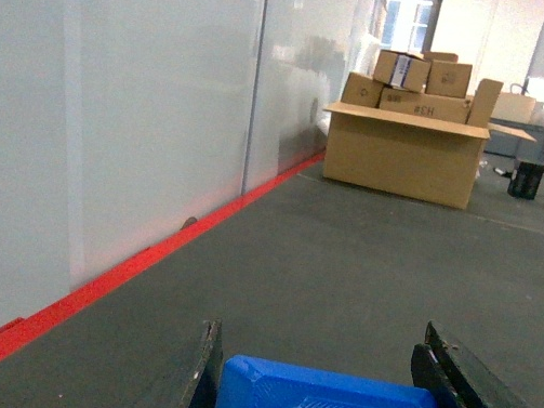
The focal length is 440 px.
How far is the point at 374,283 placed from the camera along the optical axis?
76.2 cm

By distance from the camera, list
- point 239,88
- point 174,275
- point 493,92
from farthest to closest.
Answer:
point 493,92
point 239,88
point 174,275

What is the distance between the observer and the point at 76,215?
61.6 cm

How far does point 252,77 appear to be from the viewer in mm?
1101

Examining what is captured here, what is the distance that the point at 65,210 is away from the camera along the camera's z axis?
0.598 m

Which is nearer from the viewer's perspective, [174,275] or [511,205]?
[174,275]

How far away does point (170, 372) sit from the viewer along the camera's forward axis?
0.076 meters

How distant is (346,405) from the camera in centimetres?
7.1

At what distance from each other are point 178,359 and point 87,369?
45.7 centimetres

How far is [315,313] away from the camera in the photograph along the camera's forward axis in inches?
25.18

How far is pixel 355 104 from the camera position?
141.3cm

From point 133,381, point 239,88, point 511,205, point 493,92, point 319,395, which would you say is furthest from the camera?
point 511,205

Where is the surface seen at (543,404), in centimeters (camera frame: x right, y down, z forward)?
(33.0, 24.4, 50.2)

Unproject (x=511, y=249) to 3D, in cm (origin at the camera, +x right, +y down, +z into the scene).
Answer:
(58.0, 11.0, 103.1)

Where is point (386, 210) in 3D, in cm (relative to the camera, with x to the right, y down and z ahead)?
(32.0, 1.8, 120.9)

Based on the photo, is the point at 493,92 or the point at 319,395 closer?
the point at 319,395

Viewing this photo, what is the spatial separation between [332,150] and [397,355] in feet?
3.078

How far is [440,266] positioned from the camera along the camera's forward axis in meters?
0.869

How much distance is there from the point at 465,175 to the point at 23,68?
1.165 metres

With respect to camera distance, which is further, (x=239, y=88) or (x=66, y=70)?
(x=239, y=88)

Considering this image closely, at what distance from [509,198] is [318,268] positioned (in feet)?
3.709

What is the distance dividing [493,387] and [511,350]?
64.3 centimetres

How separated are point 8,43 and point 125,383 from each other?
1.270 feet
